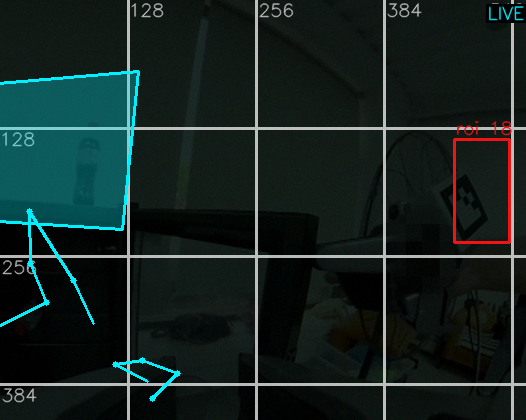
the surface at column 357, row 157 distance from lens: 225 centimetres
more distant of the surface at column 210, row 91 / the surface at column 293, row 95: the surface at column 293, row 95
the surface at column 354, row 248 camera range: 19 centimetres
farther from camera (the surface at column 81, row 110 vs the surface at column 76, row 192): the surface at column 81, row 110
